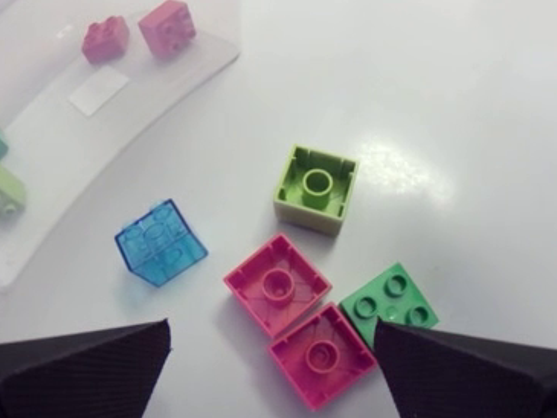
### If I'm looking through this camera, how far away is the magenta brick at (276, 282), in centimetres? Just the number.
14.2

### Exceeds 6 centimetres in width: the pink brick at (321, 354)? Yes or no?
No.

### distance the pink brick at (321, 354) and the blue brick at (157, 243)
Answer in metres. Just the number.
0.080

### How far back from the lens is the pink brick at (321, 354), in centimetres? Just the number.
13.0

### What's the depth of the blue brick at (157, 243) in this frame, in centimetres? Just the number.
13.9

